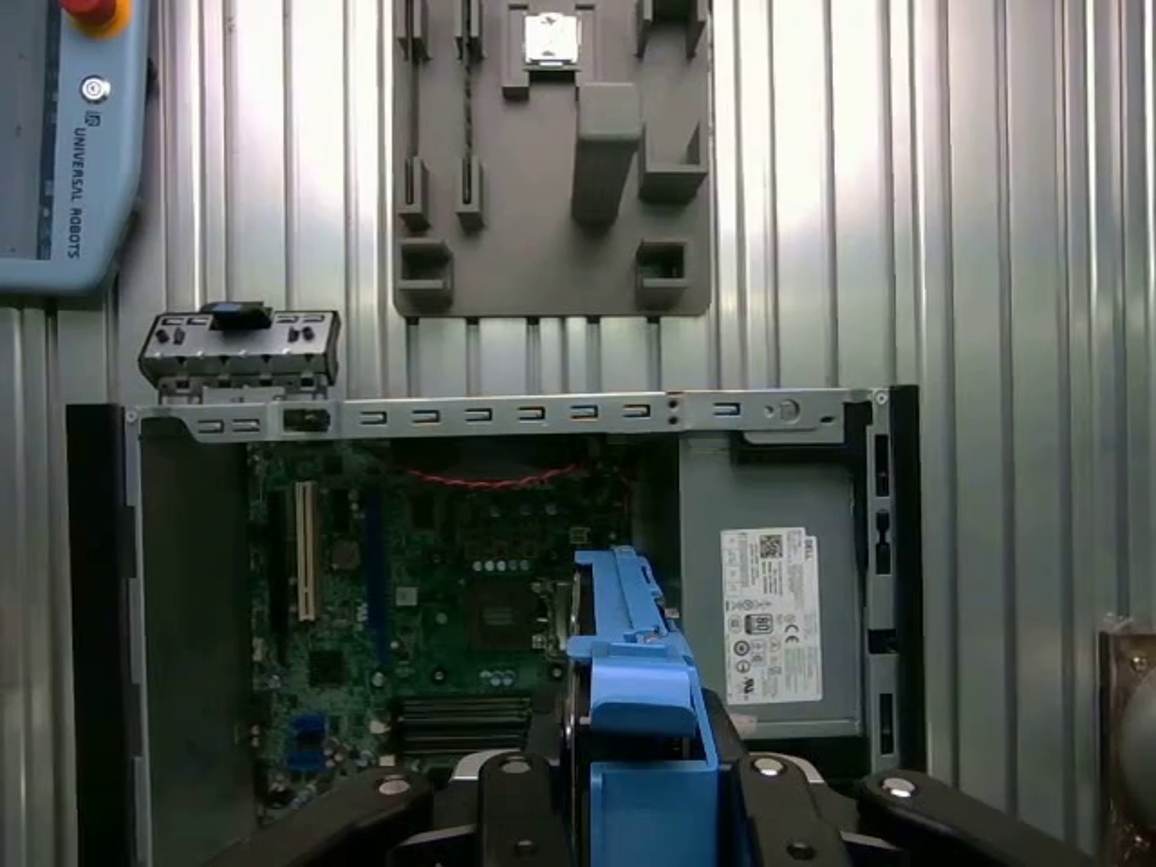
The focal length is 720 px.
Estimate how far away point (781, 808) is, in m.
0.098
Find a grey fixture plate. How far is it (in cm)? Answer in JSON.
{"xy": [544, 181], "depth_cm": 46.1}
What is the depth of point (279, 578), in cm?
44.7
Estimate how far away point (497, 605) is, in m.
0.452
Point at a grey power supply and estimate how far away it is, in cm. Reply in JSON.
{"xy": [795, 490], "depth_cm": 31.4}
